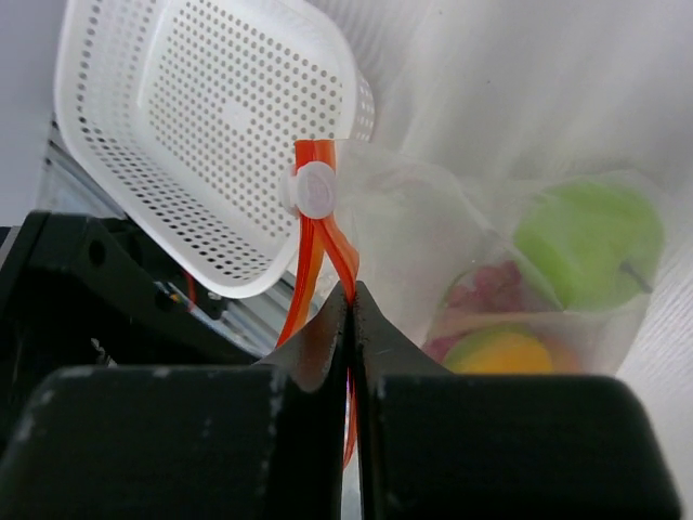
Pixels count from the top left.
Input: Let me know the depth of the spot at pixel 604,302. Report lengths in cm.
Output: Around 30.3 centimetres.
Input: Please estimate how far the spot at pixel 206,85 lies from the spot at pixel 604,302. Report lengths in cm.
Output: Around 43.9 centimetres.
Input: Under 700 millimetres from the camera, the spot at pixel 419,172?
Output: Yes.
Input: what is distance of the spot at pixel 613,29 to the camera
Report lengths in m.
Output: Around 0.281 metres.
